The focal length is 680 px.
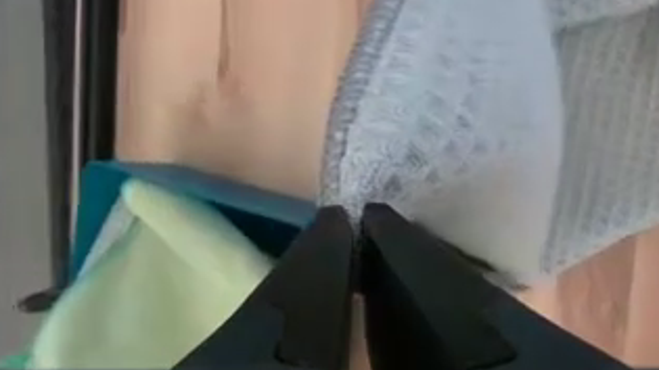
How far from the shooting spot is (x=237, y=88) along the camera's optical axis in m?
0.446

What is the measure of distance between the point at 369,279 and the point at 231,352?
3.3 centimetres

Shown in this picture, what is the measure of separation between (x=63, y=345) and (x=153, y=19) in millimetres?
227

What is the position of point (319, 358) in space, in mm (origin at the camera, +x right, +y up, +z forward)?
(-1, -15, 62)

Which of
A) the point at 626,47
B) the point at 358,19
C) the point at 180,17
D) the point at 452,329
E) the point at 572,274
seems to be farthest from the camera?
the point at 180,17

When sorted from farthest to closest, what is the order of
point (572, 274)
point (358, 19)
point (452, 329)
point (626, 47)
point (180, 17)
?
point (180, 17) > point (358, 19) > point (572, 274) > point (626, 47) > point (452, 329)

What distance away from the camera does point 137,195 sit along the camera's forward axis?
410 mm

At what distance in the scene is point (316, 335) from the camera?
6.7 centimetres

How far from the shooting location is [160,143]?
1.585 ft

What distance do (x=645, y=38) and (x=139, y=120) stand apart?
33.5cm

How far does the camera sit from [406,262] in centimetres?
8.5

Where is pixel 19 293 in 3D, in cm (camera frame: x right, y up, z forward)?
(-87.0, -30.4, 188.1)

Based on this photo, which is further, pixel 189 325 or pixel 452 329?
pixel 189 325

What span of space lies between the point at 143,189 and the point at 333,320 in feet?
1.168

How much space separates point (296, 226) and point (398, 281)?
298 mm

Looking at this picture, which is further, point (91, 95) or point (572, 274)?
point (91, 95)

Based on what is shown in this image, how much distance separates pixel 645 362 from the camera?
1.164 feet

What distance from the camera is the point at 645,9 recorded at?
1.039ft

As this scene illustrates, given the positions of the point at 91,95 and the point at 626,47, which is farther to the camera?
the point at 91,95

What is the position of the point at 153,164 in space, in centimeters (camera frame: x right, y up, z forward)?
(-12.0, 1.5, 45.5)

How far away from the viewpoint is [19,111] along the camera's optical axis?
5.847 feet

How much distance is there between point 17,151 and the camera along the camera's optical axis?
5.925 feet

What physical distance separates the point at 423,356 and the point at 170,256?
0.371m
